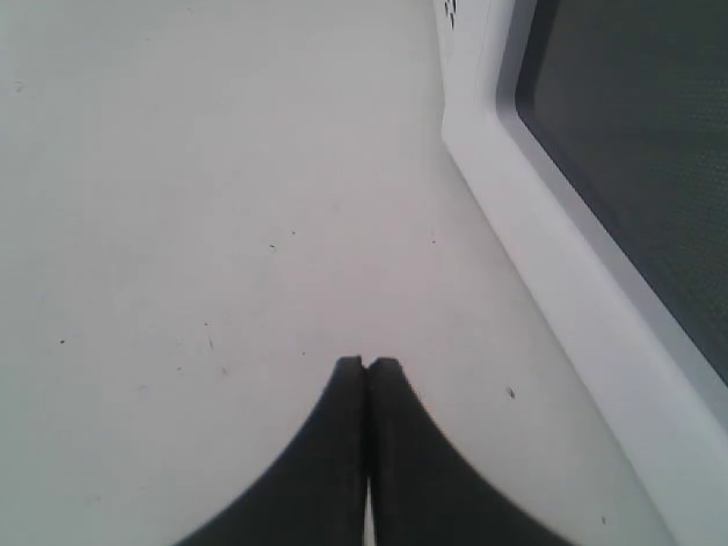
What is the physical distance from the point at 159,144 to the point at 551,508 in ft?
0.997

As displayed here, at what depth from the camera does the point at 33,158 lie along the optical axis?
0.350 metres

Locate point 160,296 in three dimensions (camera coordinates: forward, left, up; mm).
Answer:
(277, 98, -11)

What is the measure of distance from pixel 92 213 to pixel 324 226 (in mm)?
128

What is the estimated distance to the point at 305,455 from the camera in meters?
0.081

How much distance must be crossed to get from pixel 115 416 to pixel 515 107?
0.751 ft

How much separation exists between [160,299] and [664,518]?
0.745ft

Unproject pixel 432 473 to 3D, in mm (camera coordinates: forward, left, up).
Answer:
(76, -9, -26)

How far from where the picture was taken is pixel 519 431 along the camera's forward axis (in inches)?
9.32

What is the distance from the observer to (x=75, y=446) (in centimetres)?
22.2

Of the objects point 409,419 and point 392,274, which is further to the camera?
point 392,274

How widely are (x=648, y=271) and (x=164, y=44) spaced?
0.418 meters

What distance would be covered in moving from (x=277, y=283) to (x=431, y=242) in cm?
8.8

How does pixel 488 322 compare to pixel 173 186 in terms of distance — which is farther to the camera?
pixel 173 186

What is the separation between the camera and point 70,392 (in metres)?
0.238

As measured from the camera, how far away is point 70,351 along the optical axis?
0.826ft

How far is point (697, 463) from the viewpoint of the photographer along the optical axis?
0.180 m

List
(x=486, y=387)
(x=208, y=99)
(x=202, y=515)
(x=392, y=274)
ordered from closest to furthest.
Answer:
(x=202, y=515) < (x=486, y=387) < (x=392, y=274) < (x=208, y=99)

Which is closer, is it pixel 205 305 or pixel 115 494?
pixel 115 494

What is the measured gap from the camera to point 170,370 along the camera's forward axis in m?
0.248

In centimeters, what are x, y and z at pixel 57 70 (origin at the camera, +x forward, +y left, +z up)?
(42.8, 23.2, 15.4)

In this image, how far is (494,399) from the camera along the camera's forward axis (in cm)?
24.7

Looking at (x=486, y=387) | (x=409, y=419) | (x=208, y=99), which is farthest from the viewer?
(x=208, y=99)
